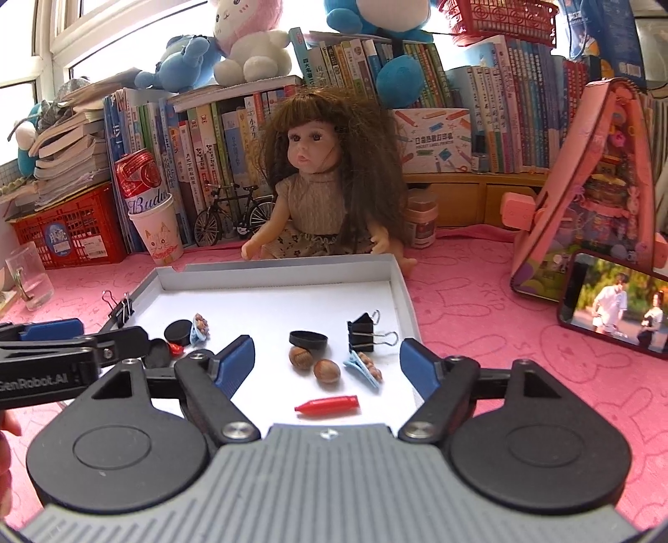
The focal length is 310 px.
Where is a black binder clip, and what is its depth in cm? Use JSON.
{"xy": [360, 328], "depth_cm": 24.5}
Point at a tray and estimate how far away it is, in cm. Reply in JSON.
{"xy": [265, 300], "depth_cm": 33.8}
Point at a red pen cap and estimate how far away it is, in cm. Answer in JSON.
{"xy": [335, 404], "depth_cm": 20.6}
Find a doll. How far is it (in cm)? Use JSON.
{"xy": [330, 166], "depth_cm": 35.5}
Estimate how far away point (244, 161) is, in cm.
47.8
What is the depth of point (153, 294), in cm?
35.1
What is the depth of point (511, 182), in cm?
41.0
